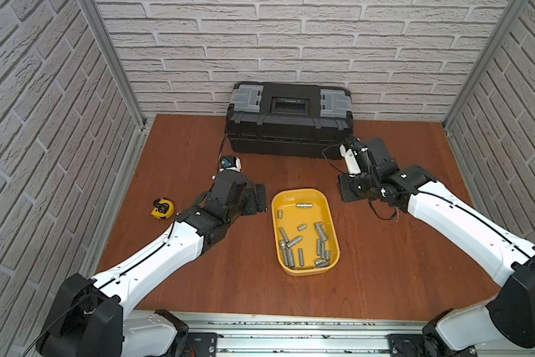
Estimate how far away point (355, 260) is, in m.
0.90
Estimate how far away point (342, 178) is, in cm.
74.4
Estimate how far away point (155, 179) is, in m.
1.08
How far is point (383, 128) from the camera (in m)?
1.23
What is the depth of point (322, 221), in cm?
96.7
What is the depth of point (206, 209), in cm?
65.4
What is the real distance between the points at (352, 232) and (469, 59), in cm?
69.1
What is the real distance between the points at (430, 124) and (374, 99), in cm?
25.0
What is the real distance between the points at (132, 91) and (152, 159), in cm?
26.0
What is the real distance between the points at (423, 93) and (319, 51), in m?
0.43
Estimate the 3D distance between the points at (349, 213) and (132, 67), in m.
0.86
